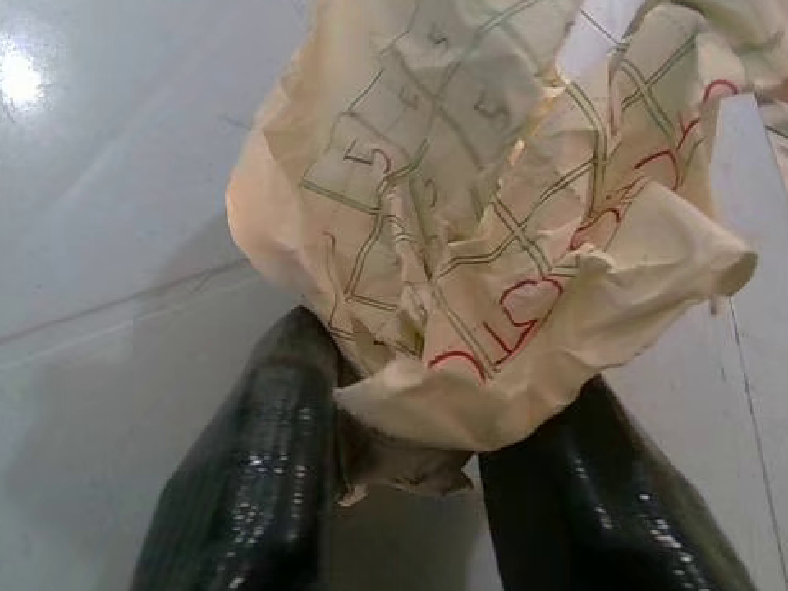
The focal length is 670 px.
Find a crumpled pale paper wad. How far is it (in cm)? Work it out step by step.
Pixel: (490, 163)
Edges: (245, 145), (755, 257)
Size in pixels = √((755 − 245)² + (257 − 145)²) = 522 px
True size ≈ 7.0 cm
Distance from the camera = focal length × true size ÷ size in pixels = 670 × 7.0 ÷ 522 = 9.0 cm
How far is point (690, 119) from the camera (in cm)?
8.5
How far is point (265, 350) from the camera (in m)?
0.082
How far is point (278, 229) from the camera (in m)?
0.097
